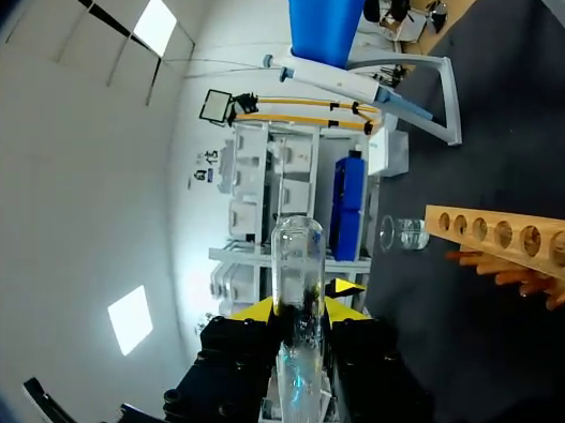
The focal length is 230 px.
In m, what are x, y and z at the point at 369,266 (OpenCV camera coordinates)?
(0.743, 0.471, 1.810)

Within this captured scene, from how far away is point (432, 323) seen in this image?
292 millimetres

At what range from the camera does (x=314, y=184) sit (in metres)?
1.768

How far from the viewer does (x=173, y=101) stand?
2.300 meters

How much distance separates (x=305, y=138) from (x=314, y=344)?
224.0 centimetres

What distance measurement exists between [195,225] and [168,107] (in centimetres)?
146.0

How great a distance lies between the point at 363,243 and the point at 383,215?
1582 mm

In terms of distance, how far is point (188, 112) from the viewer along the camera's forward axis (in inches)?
95.35

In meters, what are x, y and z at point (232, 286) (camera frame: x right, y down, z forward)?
(-0.469, 0.680, 1.958)

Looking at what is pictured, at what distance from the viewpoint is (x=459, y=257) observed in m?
0.190

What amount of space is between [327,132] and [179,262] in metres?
2.319

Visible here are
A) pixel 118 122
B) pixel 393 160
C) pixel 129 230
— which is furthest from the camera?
pixel 129 230

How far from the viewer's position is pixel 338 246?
1.794 meters

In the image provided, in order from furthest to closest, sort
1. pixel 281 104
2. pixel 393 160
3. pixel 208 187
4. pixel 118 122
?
pixel 208 187 → pixel 281 104 → pixel 118 122 → pixel 393 160

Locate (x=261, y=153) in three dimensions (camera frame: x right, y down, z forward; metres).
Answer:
(-0.180, -0.476, 1.823)

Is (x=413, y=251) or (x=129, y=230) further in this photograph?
(x=129, y=230)

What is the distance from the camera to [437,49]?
27.1cm

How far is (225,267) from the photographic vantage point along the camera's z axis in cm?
215.1

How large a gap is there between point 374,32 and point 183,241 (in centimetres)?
344.0

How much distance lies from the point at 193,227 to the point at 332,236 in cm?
158.9

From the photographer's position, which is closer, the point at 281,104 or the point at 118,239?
the point at 118,239

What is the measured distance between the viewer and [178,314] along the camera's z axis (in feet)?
8.856
